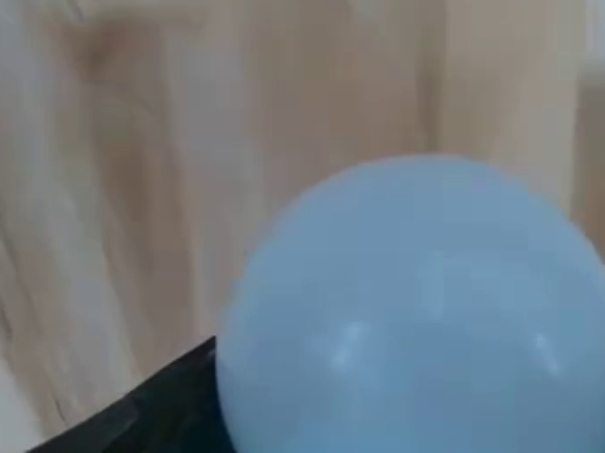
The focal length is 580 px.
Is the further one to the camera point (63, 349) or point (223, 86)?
point (63, 349)

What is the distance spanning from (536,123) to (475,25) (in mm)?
32

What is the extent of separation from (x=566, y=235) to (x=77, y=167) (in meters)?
0.12

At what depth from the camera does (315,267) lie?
0.08 metres

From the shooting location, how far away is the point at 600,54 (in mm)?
150

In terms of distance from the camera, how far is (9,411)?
6.96 inches

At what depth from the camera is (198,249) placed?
163 millimetres

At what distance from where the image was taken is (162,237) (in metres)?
0.16

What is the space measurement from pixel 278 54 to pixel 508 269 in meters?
0.10

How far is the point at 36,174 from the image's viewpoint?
0.508 feet

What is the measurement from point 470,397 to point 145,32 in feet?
0.38

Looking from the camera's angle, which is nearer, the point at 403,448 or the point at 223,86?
the point at 403,448

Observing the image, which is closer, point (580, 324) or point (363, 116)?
point (580, 324)

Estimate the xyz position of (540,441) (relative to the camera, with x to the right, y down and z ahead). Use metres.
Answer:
(0.030, 0.027, 0.069)

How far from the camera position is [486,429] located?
0.07 meters

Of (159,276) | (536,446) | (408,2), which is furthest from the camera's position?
(159,276)

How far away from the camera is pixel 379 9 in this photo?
0.474ft

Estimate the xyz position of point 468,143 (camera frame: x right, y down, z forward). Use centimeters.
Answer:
(4.6, -2.3, 15.6)

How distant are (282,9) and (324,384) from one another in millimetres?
102

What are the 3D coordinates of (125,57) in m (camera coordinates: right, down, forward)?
(-0.042, -0.041, 0.146)

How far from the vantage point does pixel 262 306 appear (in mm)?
78

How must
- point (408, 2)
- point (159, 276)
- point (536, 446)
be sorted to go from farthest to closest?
point (159, 276), point (408, 2), point (536, 446)

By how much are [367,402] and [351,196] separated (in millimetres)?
28
